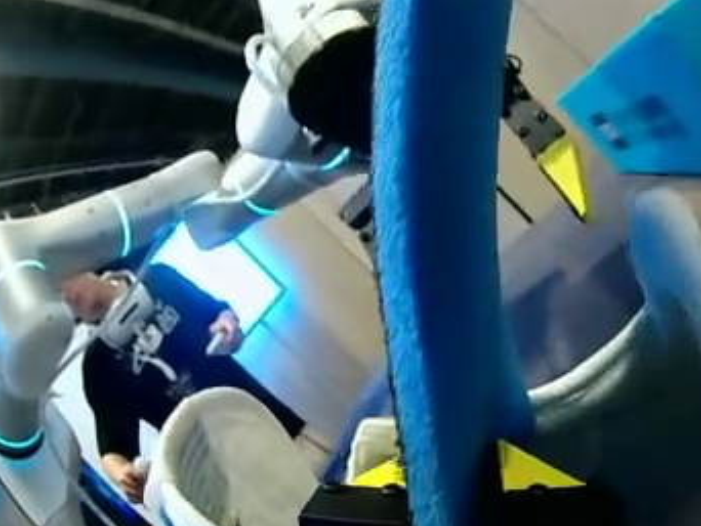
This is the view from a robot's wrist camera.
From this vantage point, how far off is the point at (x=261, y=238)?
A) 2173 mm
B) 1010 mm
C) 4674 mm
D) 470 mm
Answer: A)
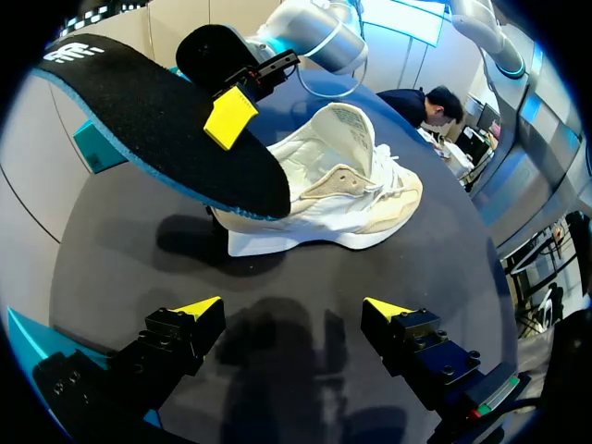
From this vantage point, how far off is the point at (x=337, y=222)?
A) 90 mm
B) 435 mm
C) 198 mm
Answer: C)
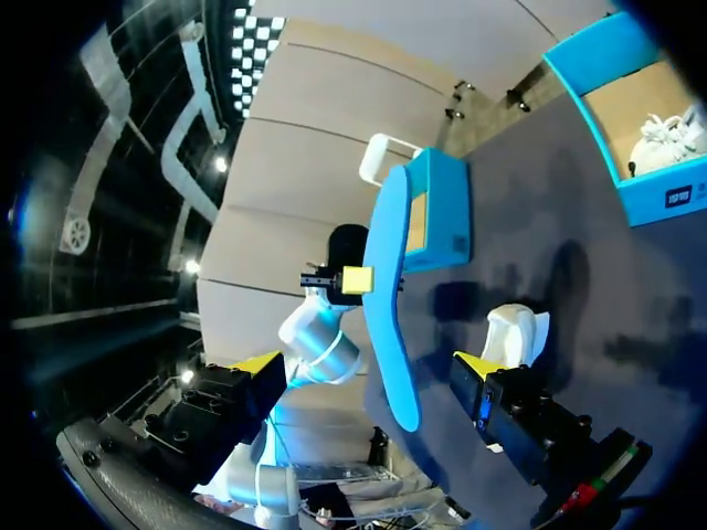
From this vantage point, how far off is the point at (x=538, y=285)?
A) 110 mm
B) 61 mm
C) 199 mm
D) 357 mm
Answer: D)
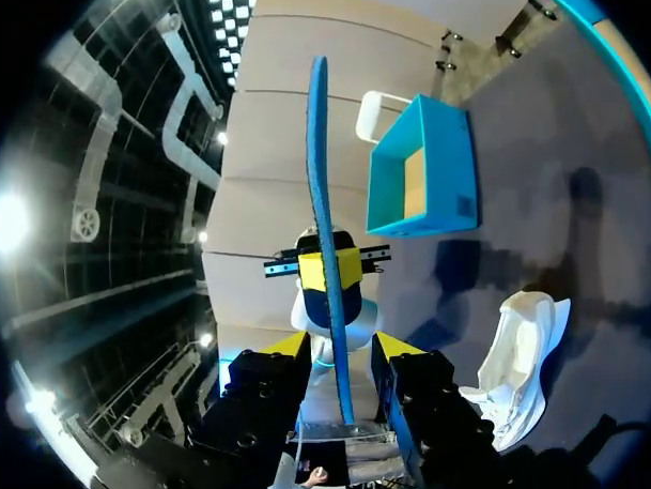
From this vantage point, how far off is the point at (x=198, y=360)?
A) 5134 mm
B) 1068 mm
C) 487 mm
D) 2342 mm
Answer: A)
